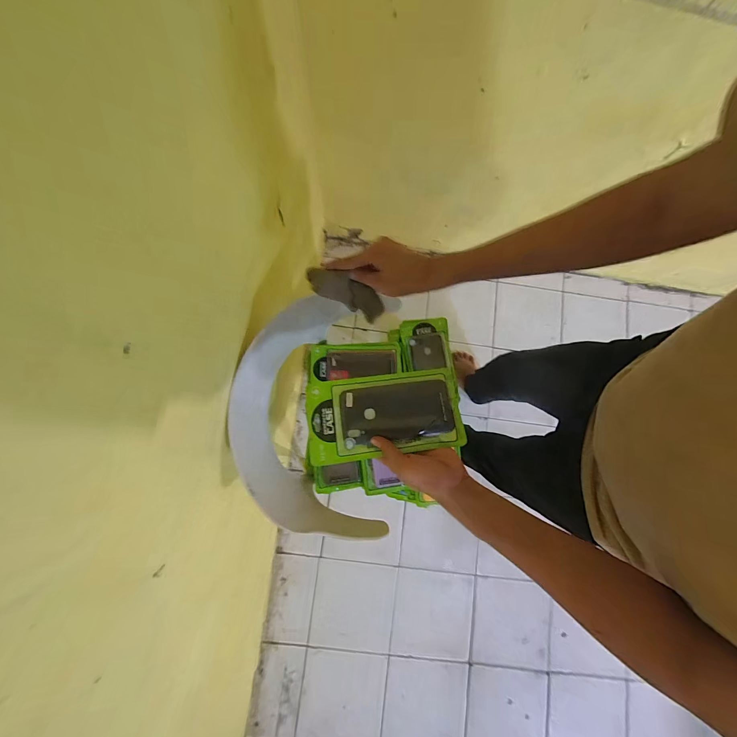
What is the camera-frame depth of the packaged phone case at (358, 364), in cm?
75.9
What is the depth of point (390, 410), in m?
0.434
